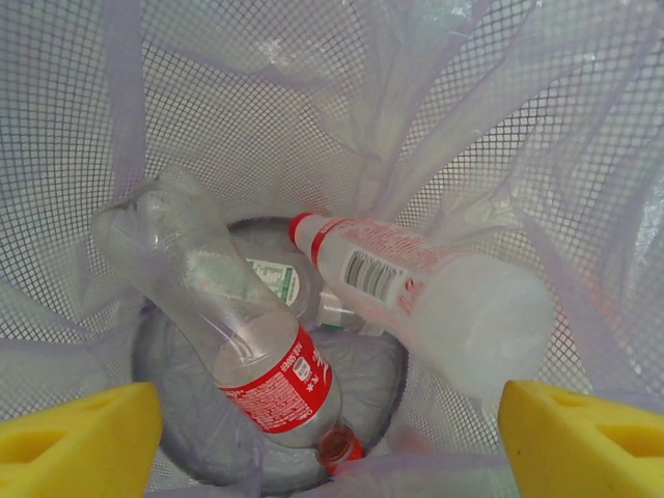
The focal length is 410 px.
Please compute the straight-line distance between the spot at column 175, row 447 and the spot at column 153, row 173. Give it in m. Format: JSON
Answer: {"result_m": 0.213}
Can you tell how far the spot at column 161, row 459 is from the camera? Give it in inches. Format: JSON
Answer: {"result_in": 11.9}
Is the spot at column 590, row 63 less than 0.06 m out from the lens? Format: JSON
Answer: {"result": false}
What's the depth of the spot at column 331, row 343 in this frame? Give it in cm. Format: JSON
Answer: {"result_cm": 34.1}
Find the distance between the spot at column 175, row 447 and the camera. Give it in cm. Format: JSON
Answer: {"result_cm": 30.7}
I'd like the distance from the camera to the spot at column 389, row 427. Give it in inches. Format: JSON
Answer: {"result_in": 12.9}
